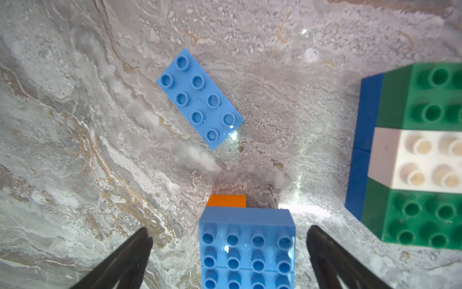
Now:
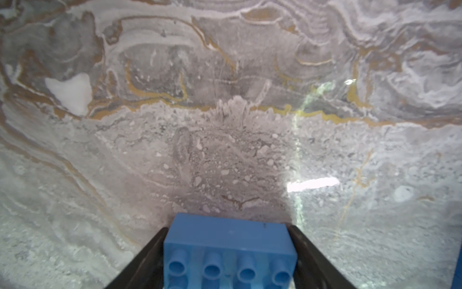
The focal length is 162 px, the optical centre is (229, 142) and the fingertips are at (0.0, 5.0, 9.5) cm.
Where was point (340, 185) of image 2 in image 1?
[266, 37]
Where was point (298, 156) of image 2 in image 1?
[240, 8]
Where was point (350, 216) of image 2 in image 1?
[271, 68]
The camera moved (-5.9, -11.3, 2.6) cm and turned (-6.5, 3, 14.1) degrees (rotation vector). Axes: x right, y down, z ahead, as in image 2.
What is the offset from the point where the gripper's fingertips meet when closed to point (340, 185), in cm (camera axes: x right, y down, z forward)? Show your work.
In image 1: (266, 37)
Lens distortion: small
Corrected for the turn = (266, 37) rotated by (6.5, -3, -14.1) degrees = (229, 4)
Disparity in y = 4 - 185 = -181 px
Pixels from centre = 4 - 142 = -138 px
Depth = (focal length * move down - pixels from centre * move ahead) / disparity = (162 * (-11.3) - (-138) * 2.6) / (-181) = (-1830.6 - (-358.8)) / (-181) = -1471.8 / (-181) = 8.1 cm
Right of the camera ~ 5.6 cm
Down from the camera ~ 2.0 cm
From the fingertips = (right, down, depth) - fingertips = (5.6, 2.0, 8.1) - (0.0, 5.0, 9.5) = (5.6, -3.0, -1.4) cm
If I closed now, would that point be between the fingertips? no
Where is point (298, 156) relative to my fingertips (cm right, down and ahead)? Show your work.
In image 1: (240, 8)
Lens distortion: small
Corrected for the turn = (240, 8) rotated by (6.5, -3, -14.1) degrees = (193, -24)
Disparity in y = -24 - 156 = -180 px
Pixels from centre = -24 - 142 = -166 px
Depth = (focal length * move down - pixels from centre * move ahead) / disparity = (162 * (-11.3) - (-166) * 2.6) / (-180) = (-1830.6 - (-431.6)) / (-180) = -1399 / (-180) = 7.8 cm
Right of the camera = (x - centre x) * depth / focal length = (298 - 229) * 7.8 / 162 = 3.3 cm
Down from the camera = (y - centre y) * depth / focal length = (156 - 142) * 7.8 / 162 = 0.7 cm
From the fingertips = (right, down, depth) - fingertips = (3.3, 0.7, 7.8) - (0.0, 5.0, 9.5) = (3.3, -4.3, -1.7) cm
If I closed now, would that point be between the fingertips? no
